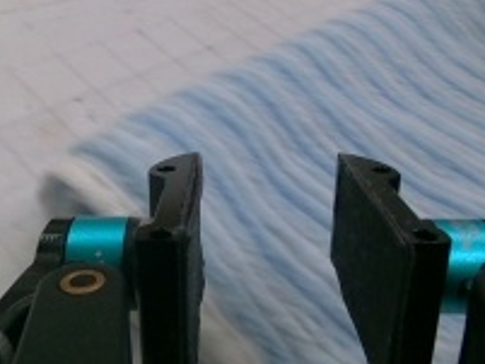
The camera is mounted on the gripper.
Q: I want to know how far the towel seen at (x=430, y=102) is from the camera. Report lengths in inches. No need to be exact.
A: Approx. 9 inches.
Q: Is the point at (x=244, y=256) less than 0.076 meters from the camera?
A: No.
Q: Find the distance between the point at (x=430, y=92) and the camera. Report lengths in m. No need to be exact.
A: Approx. 0.24 meters.
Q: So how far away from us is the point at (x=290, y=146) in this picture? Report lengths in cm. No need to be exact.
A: Approx. 19 centimeters.
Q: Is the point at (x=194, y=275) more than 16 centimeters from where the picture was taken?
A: No.
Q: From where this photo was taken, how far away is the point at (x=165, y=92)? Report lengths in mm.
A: Approx. 195 millimeters.
